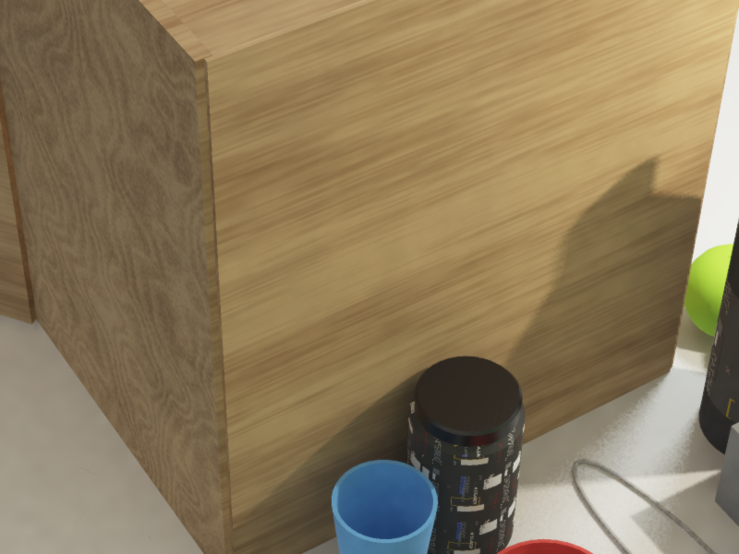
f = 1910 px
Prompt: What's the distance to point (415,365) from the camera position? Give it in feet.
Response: approx. 4.4 feet

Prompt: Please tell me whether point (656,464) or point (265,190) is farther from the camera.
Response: point (656,464)

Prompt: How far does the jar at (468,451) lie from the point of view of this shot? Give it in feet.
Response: approx. 4.2 feet

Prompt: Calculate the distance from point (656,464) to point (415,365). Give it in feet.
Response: approx. 0.8 feet

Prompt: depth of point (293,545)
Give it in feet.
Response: approx. 4.5 feet

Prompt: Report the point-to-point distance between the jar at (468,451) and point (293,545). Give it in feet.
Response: approx. 0.5 feet

